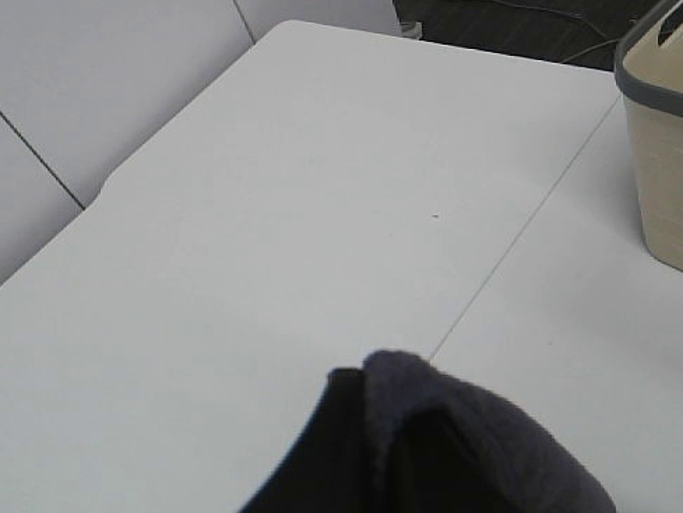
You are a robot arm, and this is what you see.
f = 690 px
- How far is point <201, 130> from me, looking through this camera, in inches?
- 39.5 inches
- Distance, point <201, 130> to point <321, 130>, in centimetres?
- 20.2 centimetres
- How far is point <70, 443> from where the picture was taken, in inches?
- 28.2 inches
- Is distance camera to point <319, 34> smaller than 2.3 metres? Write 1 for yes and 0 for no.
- 1
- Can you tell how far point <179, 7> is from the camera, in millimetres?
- 1043 millimetres
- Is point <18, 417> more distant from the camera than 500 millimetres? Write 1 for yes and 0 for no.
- 1
